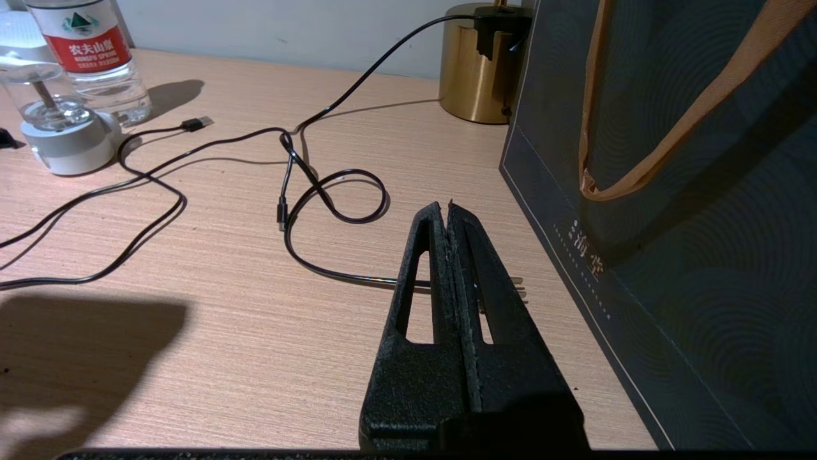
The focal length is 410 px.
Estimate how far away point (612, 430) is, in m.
0.232
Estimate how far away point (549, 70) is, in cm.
29.1
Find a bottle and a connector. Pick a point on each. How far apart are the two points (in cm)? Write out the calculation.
Bottle: at (78, 23), depth ≈ 37.9 cm
Connector: at (191, 125), depth ≈ 44.9 cm
Difference in the image plane ≈ 10.3 cm
Depth difference = 44.9 − 37.9 = 7.0 cm
Straight-line distance = √(difference in the image plane² + depth difference²) = √(10.3² + 7.0²) = 12.5 cm
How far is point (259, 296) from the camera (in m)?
0.291
